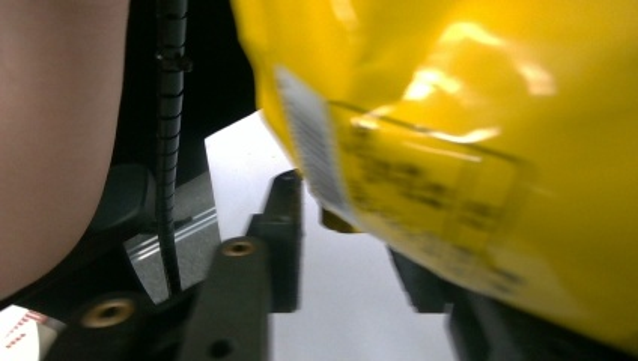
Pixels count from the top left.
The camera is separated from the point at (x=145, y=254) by 1251 mm.
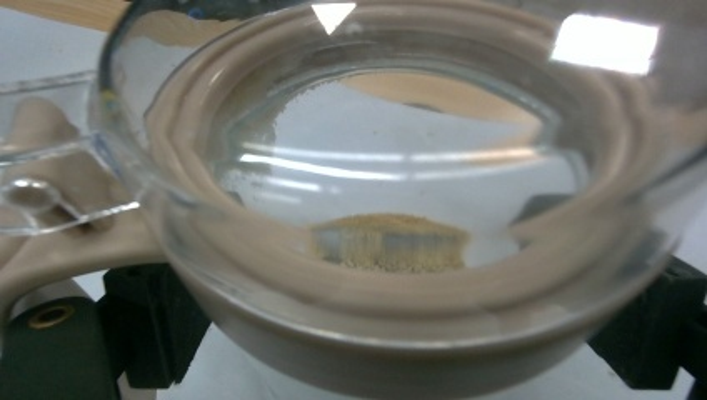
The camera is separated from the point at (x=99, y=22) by 339 mm.
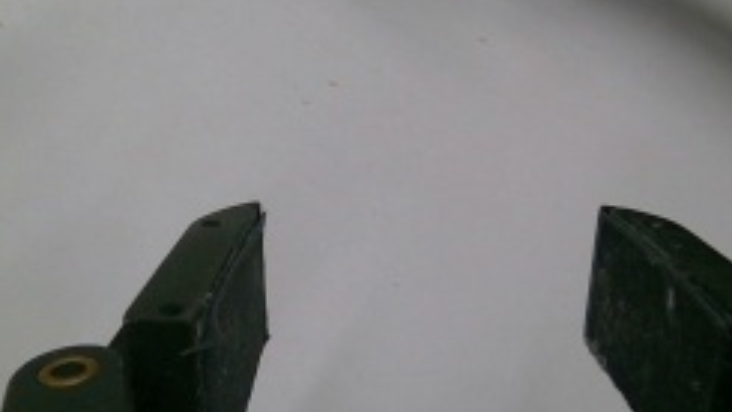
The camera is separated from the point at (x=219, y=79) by 237 mm.
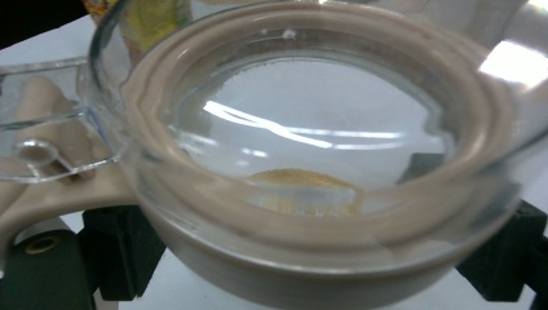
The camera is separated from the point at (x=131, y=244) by 67 mm.
